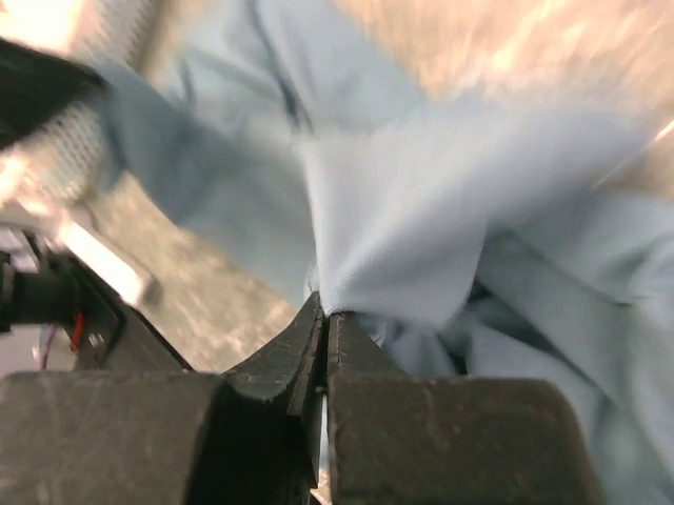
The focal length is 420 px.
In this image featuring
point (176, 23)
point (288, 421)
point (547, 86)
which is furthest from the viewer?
point (176, 23)

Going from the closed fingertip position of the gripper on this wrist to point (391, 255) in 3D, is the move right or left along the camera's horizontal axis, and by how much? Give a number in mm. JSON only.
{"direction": "right", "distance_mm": 22}

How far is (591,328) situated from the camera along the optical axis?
0.202 metres

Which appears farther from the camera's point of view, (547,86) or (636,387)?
(547,86)

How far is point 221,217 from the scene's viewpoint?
0.376 meters

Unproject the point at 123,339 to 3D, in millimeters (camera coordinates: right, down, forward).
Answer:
(-235, 94, 436)

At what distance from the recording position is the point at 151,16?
491 mm

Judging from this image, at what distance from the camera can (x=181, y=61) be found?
0.447m

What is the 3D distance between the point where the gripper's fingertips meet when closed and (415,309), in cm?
3.7

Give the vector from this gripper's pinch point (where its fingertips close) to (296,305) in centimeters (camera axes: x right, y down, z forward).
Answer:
(-3.3, 2.5, 17.7)

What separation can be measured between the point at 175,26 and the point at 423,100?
33.4 cm

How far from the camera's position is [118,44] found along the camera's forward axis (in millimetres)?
465

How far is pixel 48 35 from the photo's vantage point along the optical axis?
43.7 centimetres

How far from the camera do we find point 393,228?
15.9 cm

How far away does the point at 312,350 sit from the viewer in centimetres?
9.1

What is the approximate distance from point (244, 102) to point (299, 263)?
170 millimetres

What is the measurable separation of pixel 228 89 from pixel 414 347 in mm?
312

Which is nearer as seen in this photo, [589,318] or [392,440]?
[392,440]

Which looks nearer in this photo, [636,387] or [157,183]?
[636,387]

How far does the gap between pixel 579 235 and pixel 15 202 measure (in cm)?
56.3

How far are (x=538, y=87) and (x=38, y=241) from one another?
53.4 cm

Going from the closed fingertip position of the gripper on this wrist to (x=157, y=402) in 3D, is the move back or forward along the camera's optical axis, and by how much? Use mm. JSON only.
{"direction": "back", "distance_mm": 117}

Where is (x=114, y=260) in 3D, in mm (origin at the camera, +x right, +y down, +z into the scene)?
(-244, 10, 434)

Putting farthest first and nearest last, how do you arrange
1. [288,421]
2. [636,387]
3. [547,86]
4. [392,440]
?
[547,86] → [636,387] → [288,421] → [392,440]

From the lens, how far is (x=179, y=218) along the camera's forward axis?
38.2cm

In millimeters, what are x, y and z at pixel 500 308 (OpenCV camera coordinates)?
(88, 33, 233)

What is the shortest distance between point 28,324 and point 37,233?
0.110 m
